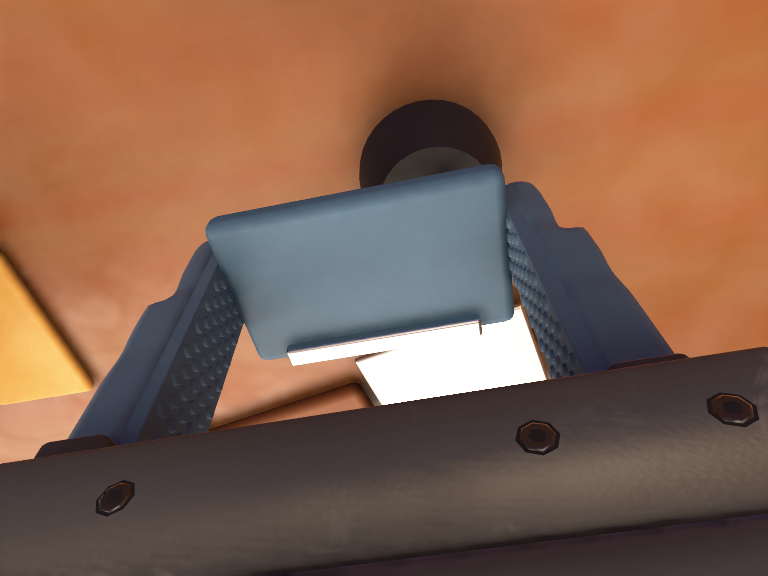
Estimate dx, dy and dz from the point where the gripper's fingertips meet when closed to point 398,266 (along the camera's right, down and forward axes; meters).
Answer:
(0.008, 0.008, -0.016)

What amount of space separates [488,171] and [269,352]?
7.9 cm

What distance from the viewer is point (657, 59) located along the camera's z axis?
0.18 metres

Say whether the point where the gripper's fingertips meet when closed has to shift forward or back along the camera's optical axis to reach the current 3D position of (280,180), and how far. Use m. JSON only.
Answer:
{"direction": "forward", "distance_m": 0.048}

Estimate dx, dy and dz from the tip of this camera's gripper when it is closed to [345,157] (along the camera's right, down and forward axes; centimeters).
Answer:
(-1.0, -3.5, 4.4)

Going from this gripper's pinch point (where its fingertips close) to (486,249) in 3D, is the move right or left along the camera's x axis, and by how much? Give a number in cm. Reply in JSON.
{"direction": "right", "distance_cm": 3.1}

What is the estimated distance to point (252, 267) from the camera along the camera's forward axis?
0.443 ft

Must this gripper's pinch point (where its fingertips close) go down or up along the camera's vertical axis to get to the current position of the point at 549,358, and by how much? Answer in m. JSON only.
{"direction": "down", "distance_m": 0.027}

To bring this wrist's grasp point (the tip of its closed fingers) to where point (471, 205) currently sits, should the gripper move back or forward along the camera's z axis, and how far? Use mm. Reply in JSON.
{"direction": "back", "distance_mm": 26}

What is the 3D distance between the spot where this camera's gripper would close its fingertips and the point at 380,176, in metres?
0.03

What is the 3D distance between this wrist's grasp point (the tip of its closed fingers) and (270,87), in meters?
0.07

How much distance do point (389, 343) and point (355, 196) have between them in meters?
0.04

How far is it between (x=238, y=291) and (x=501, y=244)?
69mm

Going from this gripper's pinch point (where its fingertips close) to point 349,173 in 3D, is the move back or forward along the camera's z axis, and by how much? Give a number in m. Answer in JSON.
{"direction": "forward", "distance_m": 0.047}

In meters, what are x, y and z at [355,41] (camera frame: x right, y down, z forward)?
(-0.009, -0.081, 0.174)

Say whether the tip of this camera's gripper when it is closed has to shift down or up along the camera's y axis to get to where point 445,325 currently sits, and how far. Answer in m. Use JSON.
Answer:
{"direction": "down", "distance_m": 0.024}

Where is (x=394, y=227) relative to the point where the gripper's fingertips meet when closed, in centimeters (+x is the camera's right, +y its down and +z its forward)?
(0.7, -0.2, -2.3)

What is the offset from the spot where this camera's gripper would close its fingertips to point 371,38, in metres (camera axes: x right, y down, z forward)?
(0.001, -0.069, 0.021)

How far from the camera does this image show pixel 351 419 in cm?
6.6

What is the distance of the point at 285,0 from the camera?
0.17m
